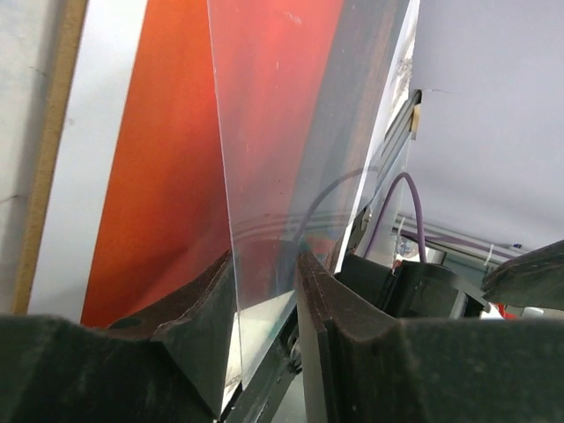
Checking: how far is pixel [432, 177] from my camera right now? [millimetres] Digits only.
611
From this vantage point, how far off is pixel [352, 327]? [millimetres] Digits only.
69
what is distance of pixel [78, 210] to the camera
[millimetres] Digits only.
104
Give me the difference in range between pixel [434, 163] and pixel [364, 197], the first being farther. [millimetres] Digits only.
163
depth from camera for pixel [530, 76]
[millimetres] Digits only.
411
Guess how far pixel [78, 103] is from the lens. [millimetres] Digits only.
95
